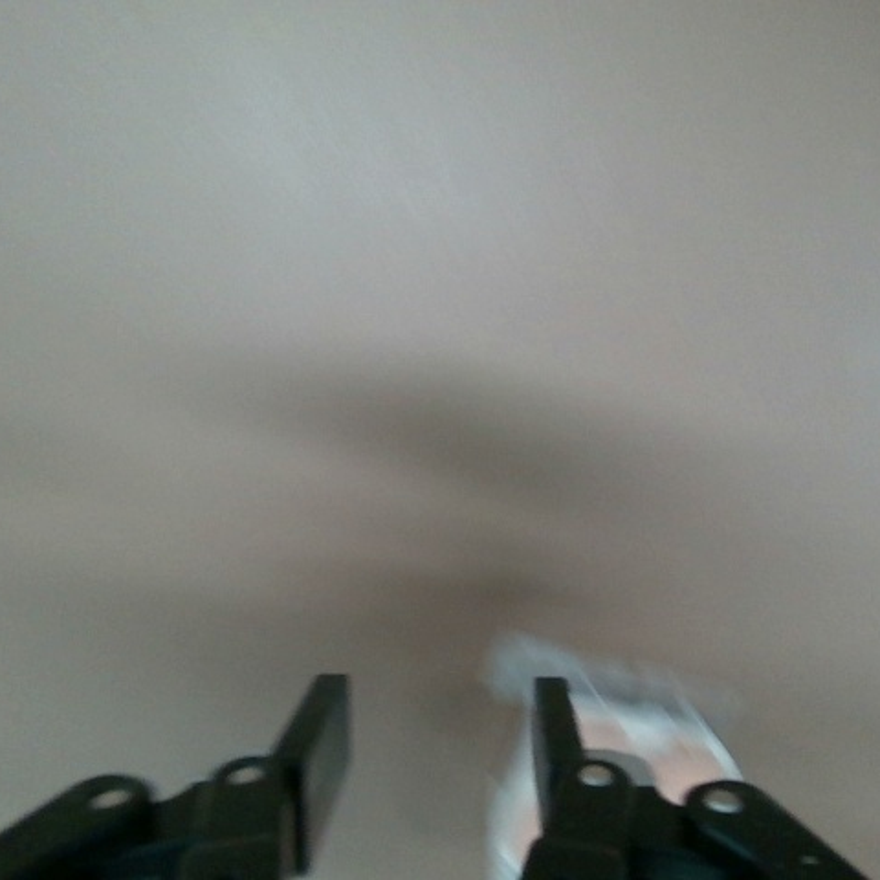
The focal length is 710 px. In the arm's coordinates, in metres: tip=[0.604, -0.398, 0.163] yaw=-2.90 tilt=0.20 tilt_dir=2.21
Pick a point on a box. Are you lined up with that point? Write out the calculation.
Box: at (670, 730)
Going straight down, the gripper lands at: (431, 479)
Error right in the picture ≈ 0.111 m
Error up in the picture ≈ -0.127 m
Picture right, in the arm's axes = (cos(yaw), sin(yaw)) = (cos(-2.90), sin(-2.90)) = (-0.971, -0.239)
Picture up, in the arm's axes = (-sin(yaw), cos(yaw)) = (0.239, -0.971)
Move = error right * picture right + error up * picture up = 0.111 * (-0.971, -0.239) + (-0.127) * (0.239, -0.971) = (-0.138, 0.097) m
Goal = tip + move = (0.604, -0.398) + (-0.138, 0.097) = (0.466, -0.301) m
Length of the move = sqrt((-0.138)^2 + 0.097^2) = 0.169 m
Lined up (within 0.02 m)? 0.169 >= 0.02, so no
